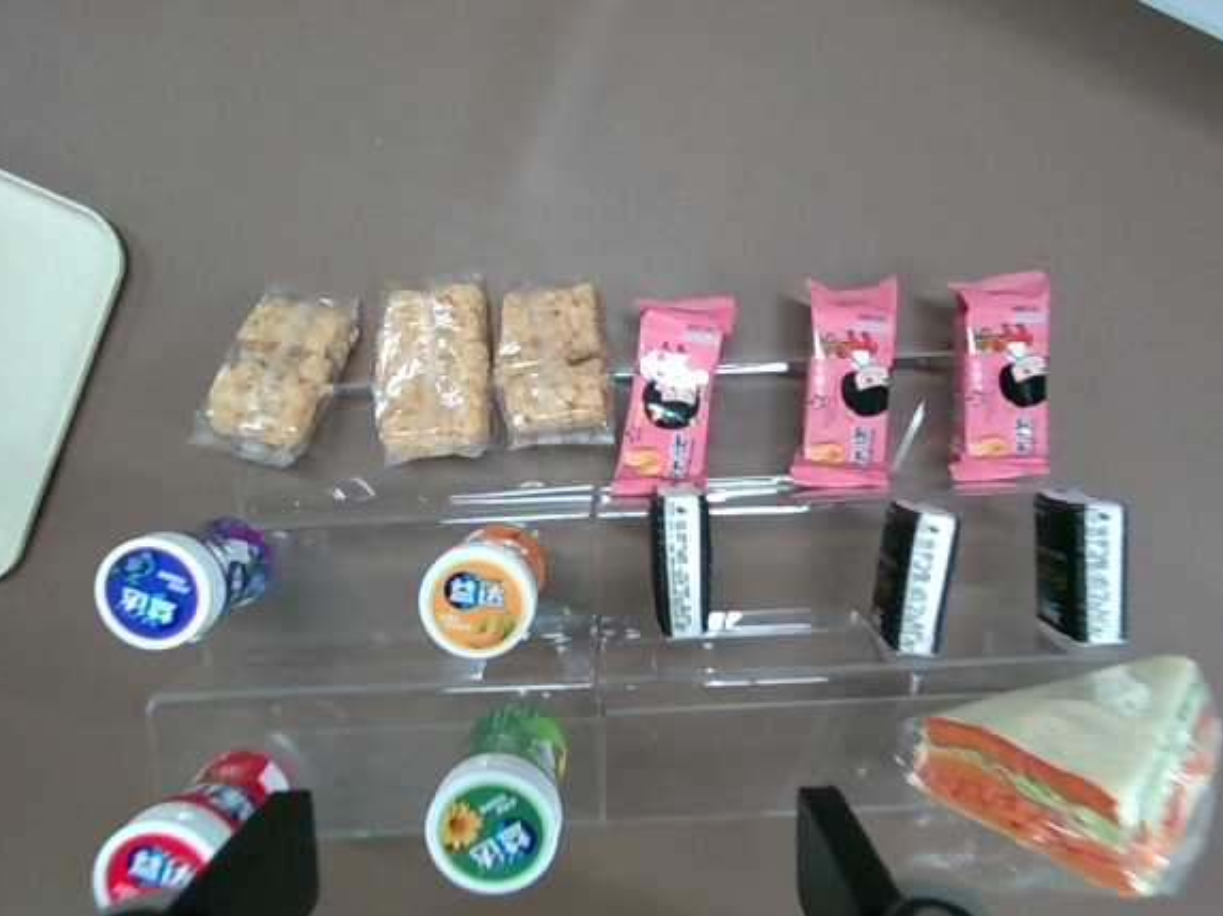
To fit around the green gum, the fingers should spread 53 mm.
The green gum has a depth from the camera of 335 mm.
